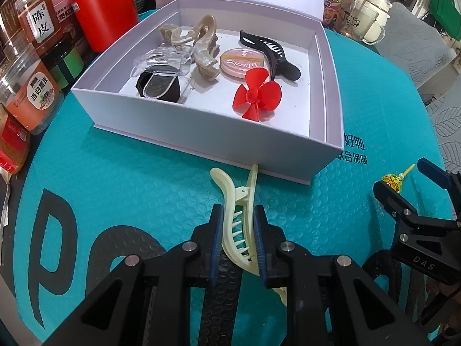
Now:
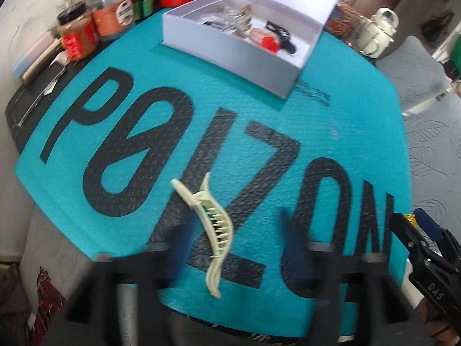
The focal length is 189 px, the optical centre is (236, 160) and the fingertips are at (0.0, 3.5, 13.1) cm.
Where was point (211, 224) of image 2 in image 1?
out of view
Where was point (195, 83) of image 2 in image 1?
[156, 209]
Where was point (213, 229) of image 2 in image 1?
out of view
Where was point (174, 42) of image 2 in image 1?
[108, 125]
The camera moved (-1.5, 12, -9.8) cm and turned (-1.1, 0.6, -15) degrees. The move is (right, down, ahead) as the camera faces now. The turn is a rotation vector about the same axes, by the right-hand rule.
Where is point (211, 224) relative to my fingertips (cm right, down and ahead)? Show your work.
In image 1: out of view, so can't triangulate
Estimated depth ≈ 15.9 cm
Right of the camera ≈ -2.1 cm
Down from the camera ≈ 5.6 cm
From the fingertips = (right, down, depth) - fingertips = (-2.1, 5.6, 15.9) - (0.0, 3.5, 13.1) = (-2.1, 2.1, 2.8) cm
Would closing now pinch that exact spot? no
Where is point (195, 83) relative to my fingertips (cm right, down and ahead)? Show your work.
In image 1: (156, 209)
Lens distortion: too large to triangulate
Estimated depth ≈ 23.1 cm
Right of the camera ≈ -5.4 cm
Down from the camera ≈ -10.3 cm
From the fingertips = (right, down, depth) - fingertips = (-5.4, -10.3, 23.1) - (0.0, 3.5, 13.1) = (-5.4, -13.8, 10.0) cm
Would closing now pinch that exact spot? no
